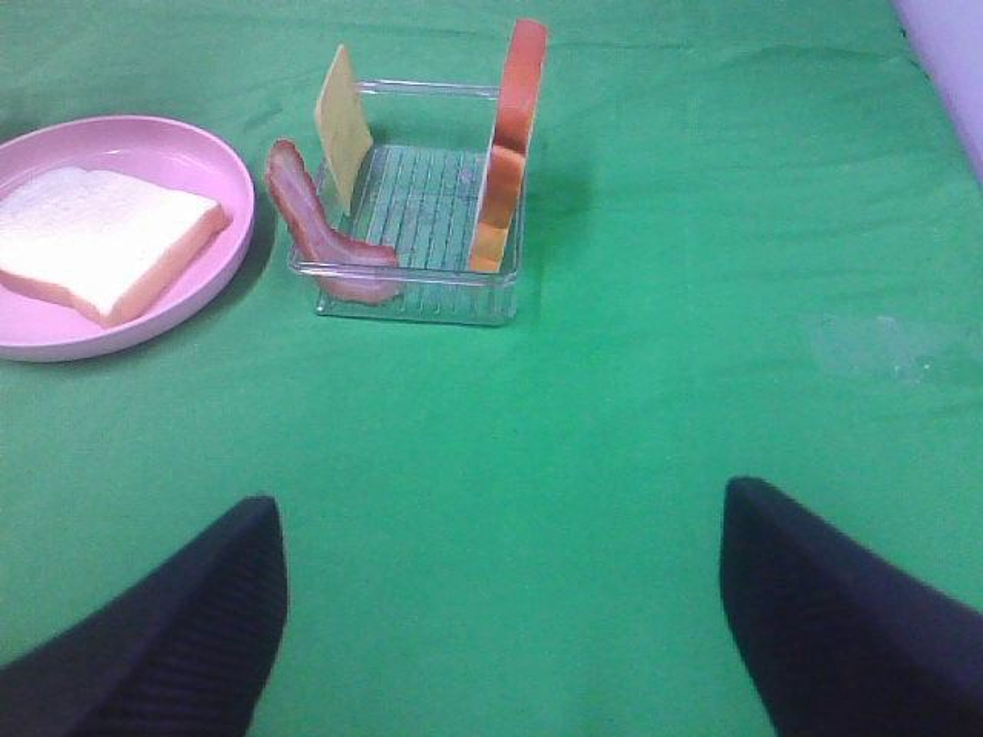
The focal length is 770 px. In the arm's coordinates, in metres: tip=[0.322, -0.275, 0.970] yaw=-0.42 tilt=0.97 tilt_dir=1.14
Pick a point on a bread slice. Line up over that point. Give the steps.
Bread slice: pixel (97, 241)
Going straight down, the gripper lands: below the image
Error right in the image ~ -0.225 m
Error up in the image ~ 0.274 m
Image right, in the arm's axes = (cos(yaw), sin(yaw)) = (cos(-0.42), sin(-0.42)) = (0.913, -0.408)
Image up, in the arm's axes = (-sin(yaw), cos(yaw)) = (0.408, 0.913)
Move = error right * image right + error up * image up = -0.225 * (0.913, -0.408) + 0.274 * (0.408, 0.913) = (-0.094, 0.342) m
Goal = tip + move = (0.322, -0.275) + (-0.094, 0.342) = (0.228, 0.067) m
Distance to move = sqrt((-0.094)**2 + 0.342**2) = 0.355 m
Already lined up (within 0.02 m)? 0.355 >= 0.02, so no
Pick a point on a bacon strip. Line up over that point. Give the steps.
Bacon strip: pixel (323, 244)
Going straight down, the gripper lands: below the image
Error right in the image ~ -0.088 m
Error up in the image ~ 0.263 m
Image right, in the arm's axes = (cos(yaw), sin(yaw)) = (cos(-0.42), sin(-0.42)) = (0.913, -0.408)
Image up, in the arm's axes = (-sin(yaw), cos(yaw)) = (0.408, 0.913)
Move = error right * image right + error up * image up = -0.088 * (0.913, -0.408) + 0.263 * (0.408, 0.913) = (0.027, 0.276) m
Goal = tip + move = (0.322, -0.275) + (0.027, 0.276) = (0.349, 0.001) m
Distance to move = sqrt(0.027**2 + 0.276**2) = 0.277 m
Already lined up (within 0.02 m)? 0.277 >= 0.02, so no
